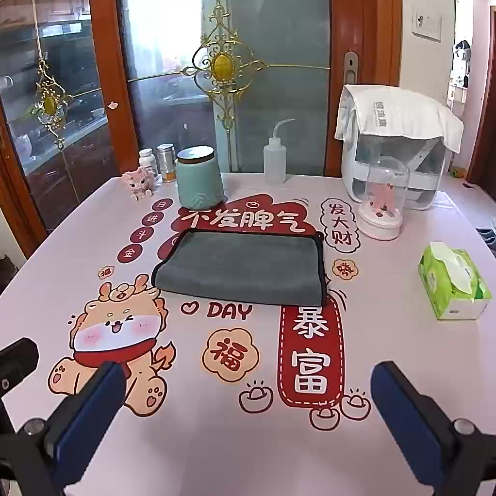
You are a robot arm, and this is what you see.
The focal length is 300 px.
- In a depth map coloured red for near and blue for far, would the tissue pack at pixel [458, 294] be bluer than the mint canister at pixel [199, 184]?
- no
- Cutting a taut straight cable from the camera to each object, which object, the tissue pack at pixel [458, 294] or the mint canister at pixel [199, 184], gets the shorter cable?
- the tissue pack
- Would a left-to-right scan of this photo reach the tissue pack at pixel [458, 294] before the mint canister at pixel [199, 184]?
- no
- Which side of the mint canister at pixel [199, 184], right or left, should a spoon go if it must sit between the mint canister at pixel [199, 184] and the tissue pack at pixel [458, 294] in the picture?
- right
